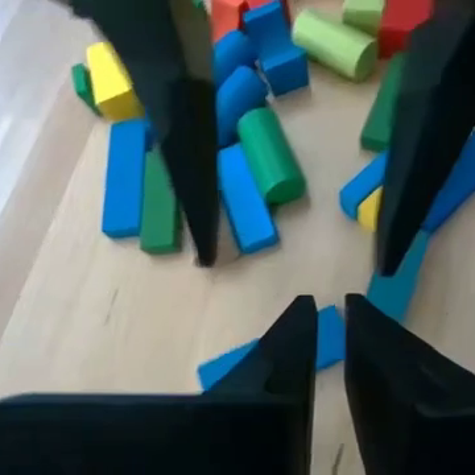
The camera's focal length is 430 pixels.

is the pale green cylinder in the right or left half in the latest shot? right
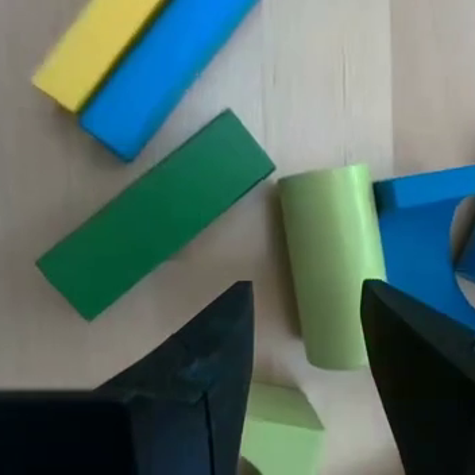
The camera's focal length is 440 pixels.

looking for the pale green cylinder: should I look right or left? right
